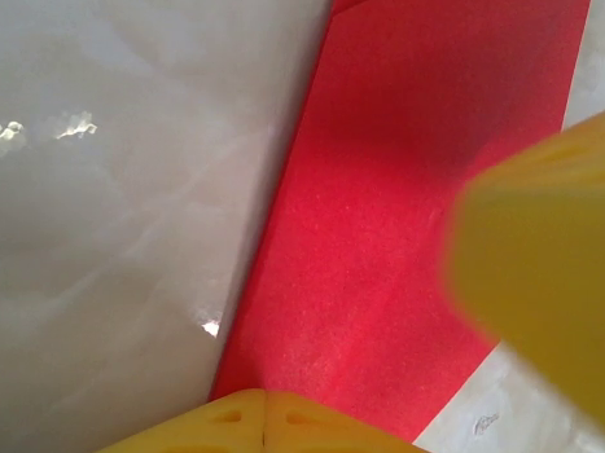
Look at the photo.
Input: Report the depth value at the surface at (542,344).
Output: 5.6 centimeters.
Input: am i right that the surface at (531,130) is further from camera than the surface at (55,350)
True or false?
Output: True.
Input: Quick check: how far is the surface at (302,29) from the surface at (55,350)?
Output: 6.4 centimeters.
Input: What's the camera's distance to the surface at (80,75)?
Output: 6.4 centimeters.
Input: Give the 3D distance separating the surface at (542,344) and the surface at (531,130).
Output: 10.2 centimeters.
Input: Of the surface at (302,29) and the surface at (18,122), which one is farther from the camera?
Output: The surface at (302,29).
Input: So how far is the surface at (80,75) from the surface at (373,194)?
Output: 6.0 centimeters.
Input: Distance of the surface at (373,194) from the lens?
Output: 10.4 centimeters.
